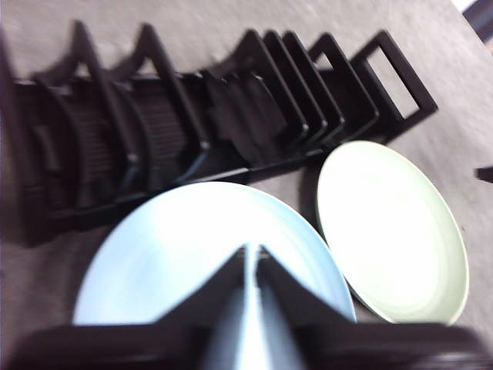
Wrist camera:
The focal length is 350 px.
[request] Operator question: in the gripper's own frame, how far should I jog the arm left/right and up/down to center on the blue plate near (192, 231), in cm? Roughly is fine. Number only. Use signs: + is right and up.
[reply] [-5, -6]
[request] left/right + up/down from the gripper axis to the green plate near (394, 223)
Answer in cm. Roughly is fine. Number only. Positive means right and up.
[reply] [16, -11]
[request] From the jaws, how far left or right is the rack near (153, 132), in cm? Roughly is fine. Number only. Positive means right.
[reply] -8
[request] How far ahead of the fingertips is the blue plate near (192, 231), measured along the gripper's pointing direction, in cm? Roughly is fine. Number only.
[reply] 13
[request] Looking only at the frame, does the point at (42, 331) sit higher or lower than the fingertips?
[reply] lower
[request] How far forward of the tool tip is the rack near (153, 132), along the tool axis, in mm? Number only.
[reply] 154
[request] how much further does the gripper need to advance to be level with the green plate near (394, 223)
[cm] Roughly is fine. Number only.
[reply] 24
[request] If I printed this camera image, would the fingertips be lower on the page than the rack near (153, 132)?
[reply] yes
